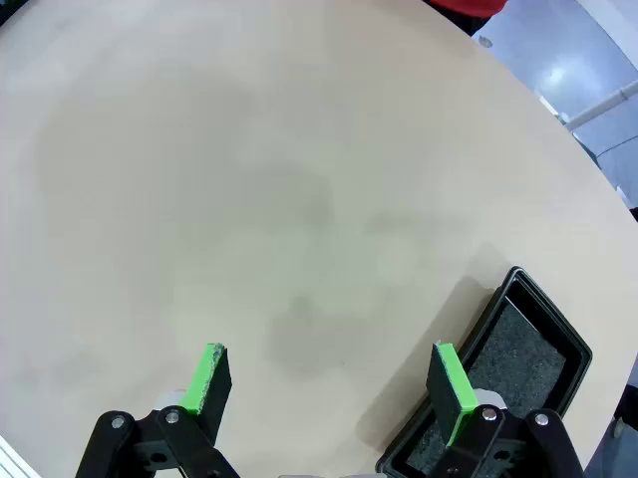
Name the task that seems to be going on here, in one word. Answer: Unclear
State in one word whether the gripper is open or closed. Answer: Open
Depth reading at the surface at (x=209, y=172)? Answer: The surface at (x=209, y=172) sits about 25.6 cm away.
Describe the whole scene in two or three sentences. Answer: A gripper with two black fingers, each with a bright green strip, reaches over a pale tabletop with a curved edge. A black rectangular tray with a dark grey speckled lining sits at the lower right, partly hidden by one finger. Beyond the table, a shiny greyish floor and a bit of something red can be seen at the top right.
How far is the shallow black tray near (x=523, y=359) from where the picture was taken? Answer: Maybe 26.2 cm.
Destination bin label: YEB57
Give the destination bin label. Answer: YEB57
